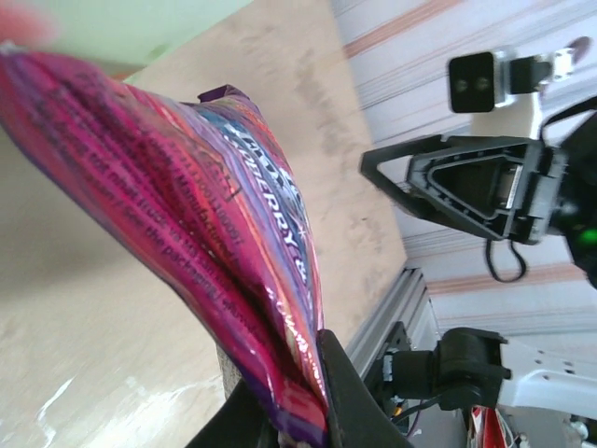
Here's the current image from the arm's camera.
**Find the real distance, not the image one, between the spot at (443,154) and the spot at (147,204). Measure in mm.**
192

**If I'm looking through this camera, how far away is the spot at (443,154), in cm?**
21.4

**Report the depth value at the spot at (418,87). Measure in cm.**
69.4

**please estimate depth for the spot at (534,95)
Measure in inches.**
9.6

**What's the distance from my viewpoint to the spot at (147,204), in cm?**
6.4

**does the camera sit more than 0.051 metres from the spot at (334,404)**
Yes

